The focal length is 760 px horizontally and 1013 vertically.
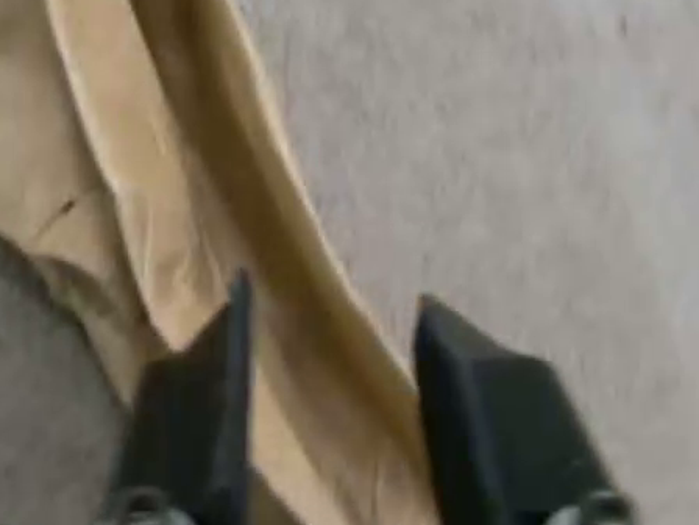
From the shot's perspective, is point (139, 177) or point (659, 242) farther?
point (659, 242)

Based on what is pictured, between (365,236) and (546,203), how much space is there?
81 mm

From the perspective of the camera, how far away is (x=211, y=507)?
8.6 cm

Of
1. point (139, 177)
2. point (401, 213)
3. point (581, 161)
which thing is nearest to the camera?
point (139, 177)

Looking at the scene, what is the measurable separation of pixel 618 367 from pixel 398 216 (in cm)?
9.3

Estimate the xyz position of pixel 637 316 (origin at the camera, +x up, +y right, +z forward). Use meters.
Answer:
(-0.015, 0.102, 0.282)

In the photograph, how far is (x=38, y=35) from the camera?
0.464 ft

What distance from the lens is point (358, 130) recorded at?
23.4 centimetres

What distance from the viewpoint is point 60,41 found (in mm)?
129

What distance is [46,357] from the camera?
0.176m

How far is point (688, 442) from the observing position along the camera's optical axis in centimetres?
27.7

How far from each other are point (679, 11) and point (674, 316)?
13.2 centimetres

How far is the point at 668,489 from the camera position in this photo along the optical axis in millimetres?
262

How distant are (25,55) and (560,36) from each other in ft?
0.725

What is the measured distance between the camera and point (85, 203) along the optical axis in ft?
0.481

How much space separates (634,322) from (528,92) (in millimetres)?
72

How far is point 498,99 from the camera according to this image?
27.5 centimetres

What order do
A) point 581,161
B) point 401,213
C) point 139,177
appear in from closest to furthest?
point 139,177
point 401,213
point 581,161

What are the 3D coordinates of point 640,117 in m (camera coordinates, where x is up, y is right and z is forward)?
(0.042, 0.116, 0.326)

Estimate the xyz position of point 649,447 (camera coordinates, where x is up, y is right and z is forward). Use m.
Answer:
(-0.047, 0.101, 0.263)

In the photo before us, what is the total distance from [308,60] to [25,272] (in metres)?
0.095

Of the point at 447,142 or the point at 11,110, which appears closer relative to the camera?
the point at 11,110
